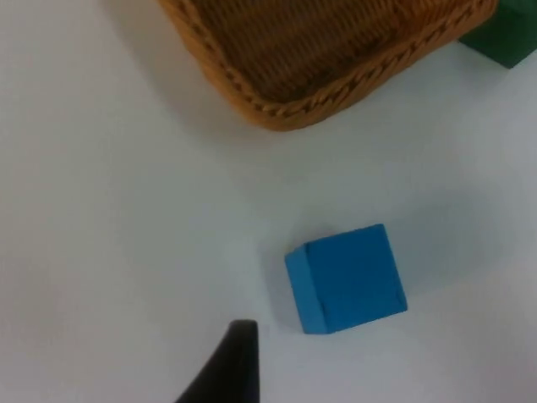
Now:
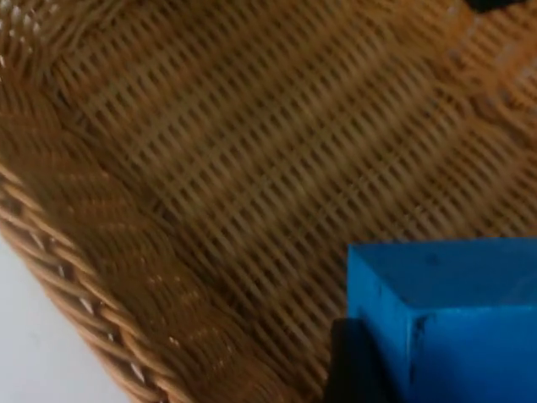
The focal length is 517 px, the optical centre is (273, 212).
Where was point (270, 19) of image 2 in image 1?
out of view
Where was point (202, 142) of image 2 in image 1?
out of view
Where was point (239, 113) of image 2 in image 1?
out of view
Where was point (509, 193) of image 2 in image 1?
out of view
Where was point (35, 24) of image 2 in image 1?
out of view
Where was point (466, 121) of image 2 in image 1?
out of view
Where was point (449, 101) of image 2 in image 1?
out of view
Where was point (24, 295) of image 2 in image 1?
out of view
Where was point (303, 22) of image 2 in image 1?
out of view
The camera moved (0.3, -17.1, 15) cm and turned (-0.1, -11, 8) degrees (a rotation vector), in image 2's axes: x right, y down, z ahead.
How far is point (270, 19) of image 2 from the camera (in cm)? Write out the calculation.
Match in image 1: out of view, so can't triangulate
Depth by eye: about 23.0 cm
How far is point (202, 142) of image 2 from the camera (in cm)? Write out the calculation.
Match in image 1: out of view, so can't triangulate
Depth by eye: about 21.5 cm
